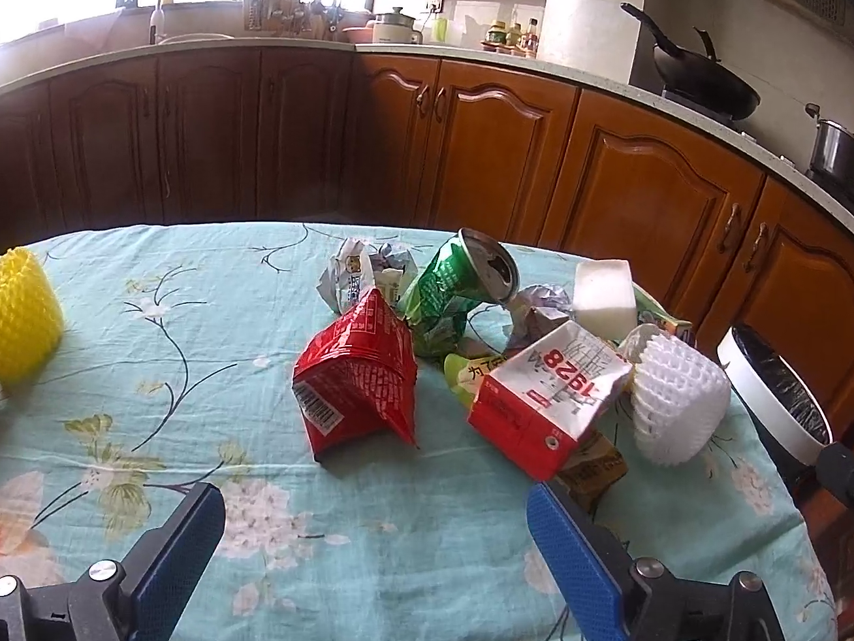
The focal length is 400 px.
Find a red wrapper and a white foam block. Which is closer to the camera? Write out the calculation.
Red wrapper: pixel (358, 370), depth ≈ 19.0 cm
White foam block: pixel (604, 296), depth ≈ 26.1 cm
Depths: 19.0 < 26.1
Closer to the camera: red wrapper
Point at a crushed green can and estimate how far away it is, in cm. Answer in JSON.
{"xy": [470, 270], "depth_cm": 21.5}
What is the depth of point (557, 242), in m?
0.892
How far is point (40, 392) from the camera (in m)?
0.197
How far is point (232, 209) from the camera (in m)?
1.307
